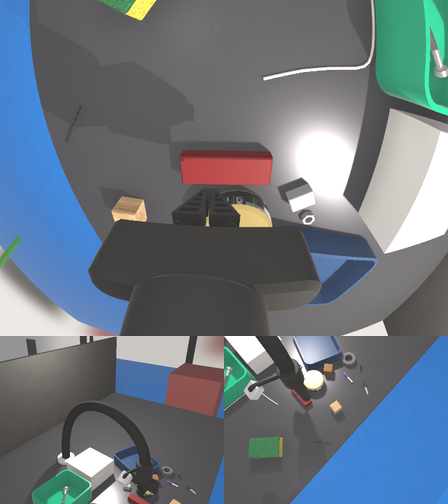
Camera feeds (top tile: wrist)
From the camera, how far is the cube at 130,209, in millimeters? 228mm.
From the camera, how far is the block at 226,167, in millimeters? 201mm.
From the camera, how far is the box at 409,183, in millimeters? 149mm.
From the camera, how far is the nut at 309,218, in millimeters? 252mm.
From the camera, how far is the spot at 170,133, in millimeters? 207mm.
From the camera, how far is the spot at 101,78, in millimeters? 178mm.
